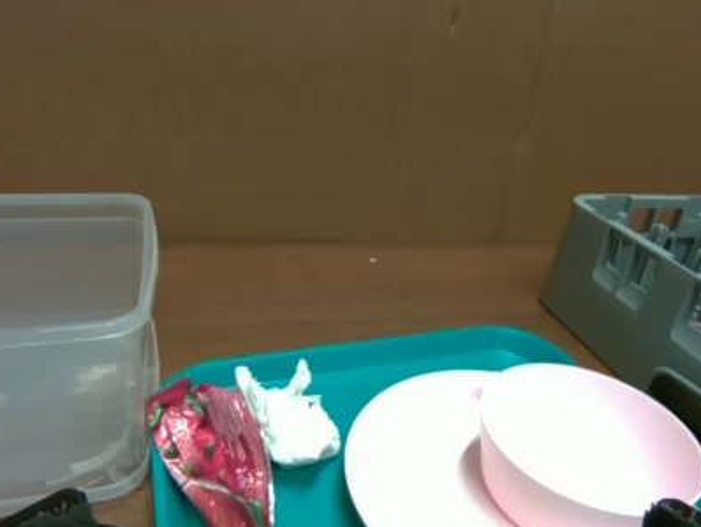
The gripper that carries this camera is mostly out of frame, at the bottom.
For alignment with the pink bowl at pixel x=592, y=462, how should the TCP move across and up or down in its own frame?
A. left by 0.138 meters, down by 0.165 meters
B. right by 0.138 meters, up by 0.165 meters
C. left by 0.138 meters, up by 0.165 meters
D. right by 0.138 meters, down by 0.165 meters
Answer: D
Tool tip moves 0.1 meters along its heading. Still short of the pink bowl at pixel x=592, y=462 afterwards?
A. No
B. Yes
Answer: B
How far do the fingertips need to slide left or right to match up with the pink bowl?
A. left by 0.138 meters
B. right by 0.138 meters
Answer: B
